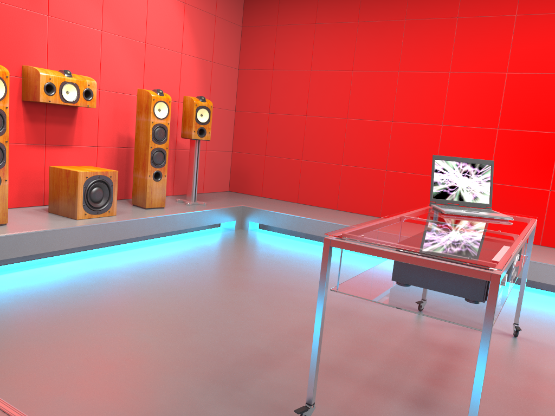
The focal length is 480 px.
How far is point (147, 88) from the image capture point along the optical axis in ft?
15.4

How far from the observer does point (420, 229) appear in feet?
6.17

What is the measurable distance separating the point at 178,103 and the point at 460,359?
383 cm

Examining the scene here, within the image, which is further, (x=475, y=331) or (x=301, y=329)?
(x=475, y=331)

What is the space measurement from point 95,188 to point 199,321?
1.65 meters

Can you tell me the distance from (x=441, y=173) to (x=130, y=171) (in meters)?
3.09

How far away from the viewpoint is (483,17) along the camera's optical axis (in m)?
4.39

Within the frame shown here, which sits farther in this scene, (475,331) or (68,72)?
(68,72)

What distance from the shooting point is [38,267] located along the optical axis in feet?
10.4

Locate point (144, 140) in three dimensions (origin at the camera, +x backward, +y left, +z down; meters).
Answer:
(-4.19, 1.15, -0.59)

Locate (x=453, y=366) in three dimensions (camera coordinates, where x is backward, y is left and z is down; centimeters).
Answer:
(-227, -83, 75)

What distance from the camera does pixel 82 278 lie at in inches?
119

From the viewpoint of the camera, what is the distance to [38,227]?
10.5ft

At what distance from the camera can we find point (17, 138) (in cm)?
368

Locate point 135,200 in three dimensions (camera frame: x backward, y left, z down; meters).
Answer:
(-4.34, 1.28, -0.07)

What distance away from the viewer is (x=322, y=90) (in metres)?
5.29

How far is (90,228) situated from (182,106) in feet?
5.80

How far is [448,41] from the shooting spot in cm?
457

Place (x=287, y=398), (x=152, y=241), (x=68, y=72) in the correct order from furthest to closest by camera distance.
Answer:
(x=152, y=241)
(x=68, y=72)
(x=287, y=398)

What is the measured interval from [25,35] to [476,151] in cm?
395

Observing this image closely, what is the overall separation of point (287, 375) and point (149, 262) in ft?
5.83

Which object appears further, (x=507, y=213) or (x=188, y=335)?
(x=507, y=213)

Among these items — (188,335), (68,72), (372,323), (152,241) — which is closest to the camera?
(188,335)
